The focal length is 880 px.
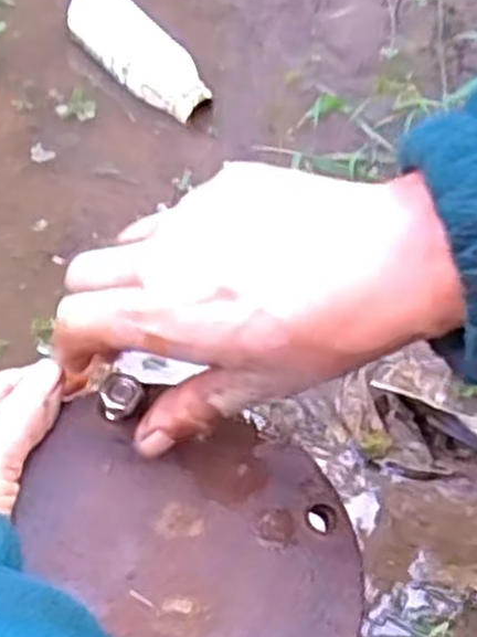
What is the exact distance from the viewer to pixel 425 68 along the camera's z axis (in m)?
1.037

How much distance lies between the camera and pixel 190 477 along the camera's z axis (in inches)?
13.38

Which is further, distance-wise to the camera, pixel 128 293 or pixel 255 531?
pixel 255 531

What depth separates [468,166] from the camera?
266mm

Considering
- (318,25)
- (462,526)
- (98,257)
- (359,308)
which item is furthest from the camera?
(318,25)

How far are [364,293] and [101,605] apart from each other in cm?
14.2

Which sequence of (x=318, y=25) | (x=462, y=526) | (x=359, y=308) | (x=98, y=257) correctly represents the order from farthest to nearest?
1. (x=318, y=25)
2. (x=462, y=526)
3. (x=98, y=257)
4. (x=359, y=308)

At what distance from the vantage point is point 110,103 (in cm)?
97.6

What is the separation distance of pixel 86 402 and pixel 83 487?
1.46 inches

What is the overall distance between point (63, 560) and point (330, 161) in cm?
69.5

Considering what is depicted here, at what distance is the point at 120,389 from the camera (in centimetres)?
33.6

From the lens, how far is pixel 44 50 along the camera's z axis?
1.019 metres

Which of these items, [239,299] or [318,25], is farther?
[318,25]

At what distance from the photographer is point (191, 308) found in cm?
28.5

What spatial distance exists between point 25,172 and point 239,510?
61.7cm

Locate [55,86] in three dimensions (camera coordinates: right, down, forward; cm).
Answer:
(-20.1, -25.1, 96.4)

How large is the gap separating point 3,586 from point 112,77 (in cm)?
86.4

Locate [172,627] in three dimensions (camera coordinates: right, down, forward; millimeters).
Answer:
(-23, 110, 303)

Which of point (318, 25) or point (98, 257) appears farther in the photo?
point (318, 25)

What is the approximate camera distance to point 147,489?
0.332m

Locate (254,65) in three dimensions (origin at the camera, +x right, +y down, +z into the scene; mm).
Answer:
(14, -285, 1040)

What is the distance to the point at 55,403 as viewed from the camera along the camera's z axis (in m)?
0.332

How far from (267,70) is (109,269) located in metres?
0.772
